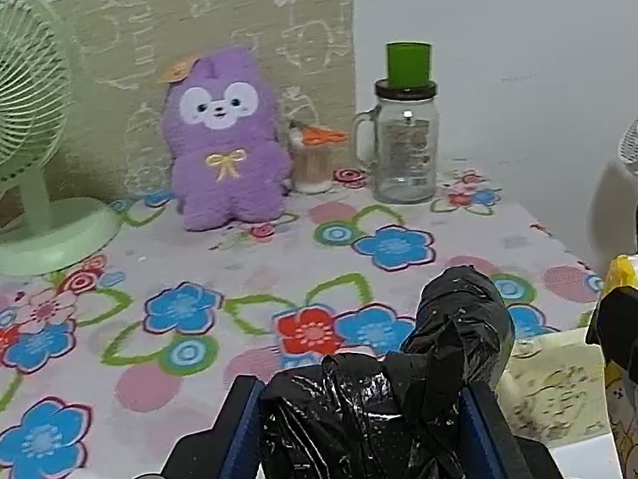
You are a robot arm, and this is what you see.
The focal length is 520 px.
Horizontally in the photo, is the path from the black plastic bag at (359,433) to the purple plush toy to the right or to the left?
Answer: Left
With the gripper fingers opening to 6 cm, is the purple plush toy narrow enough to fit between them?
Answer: No
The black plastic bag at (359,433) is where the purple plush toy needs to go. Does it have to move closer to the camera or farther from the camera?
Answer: Closer
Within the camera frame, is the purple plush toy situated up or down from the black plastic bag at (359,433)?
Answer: Up
